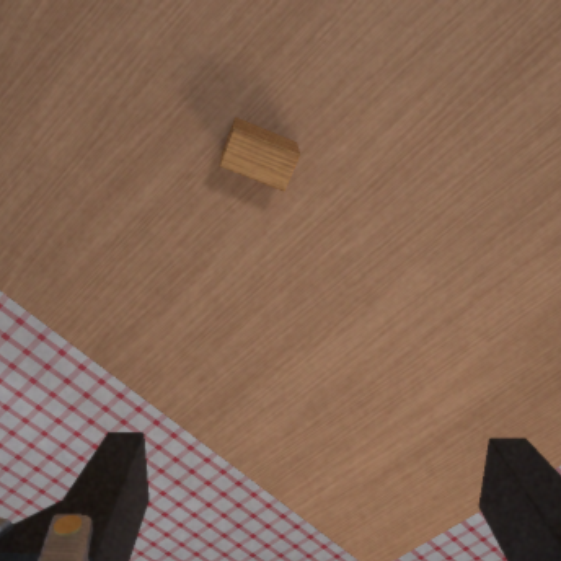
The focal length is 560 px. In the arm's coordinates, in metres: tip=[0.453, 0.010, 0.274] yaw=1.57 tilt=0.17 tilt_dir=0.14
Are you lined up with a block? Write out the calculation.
Block: at (260, 154)
Spot straight below the gripper: (277, 158)
Gap right in the image ≈ -0.012 m
Gap up in the image ≈ 0.003 m
Image right, in the arm's axes = (cos(yaw), sin(yaw)) = (cos(1.57), sin(1.57)) = (0.001, 1.000)
Image up, in the arm's axes = (-sin(yaw), cos(yaw)) = (-1.000, 0.001)
Move = gap right × image right + gap up × image up = -0.012 × (0.001, 1.000) + 0.003 × (-1.000, 0.001) = (-0.003, -0.012) m
Goal = tip + move = (0.453, 0.010) + (-0.003, -0.012) = (0.450, -0.002) m
Distance to move = √((-0.003)² + (-0.012)²) = 0.012 m
Lined up (within 0.02 m)? 0.012 < 0.02, so yes
